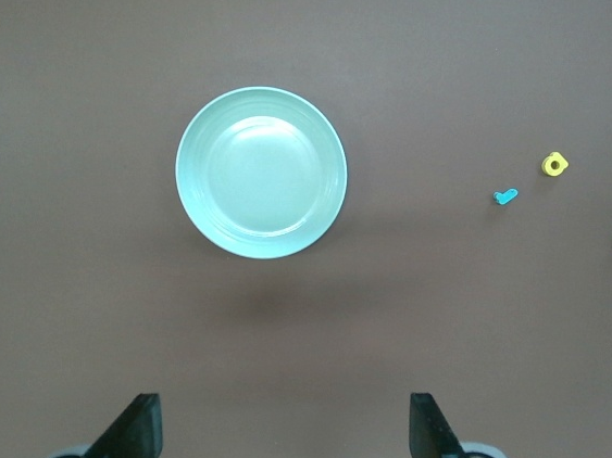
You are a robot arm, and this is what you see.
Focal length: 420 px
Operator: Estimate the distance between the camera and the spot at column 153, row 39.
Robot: Approximately 484mm.
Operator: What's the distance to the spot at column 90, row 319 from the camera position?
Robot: 549mm from the camera.
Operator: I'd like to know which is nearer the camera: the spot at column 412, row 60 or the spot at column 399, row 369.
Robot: Closer: the spot at column 412, row 60
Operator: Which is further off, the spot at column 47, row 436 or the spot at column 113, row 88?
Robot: Farther: the spot at column 47, row 436
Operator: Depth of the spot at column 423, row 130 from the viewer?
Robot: It's about 502mm away.
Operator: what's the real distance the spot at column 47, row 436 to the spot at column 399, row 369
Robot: Looks like 501mm.
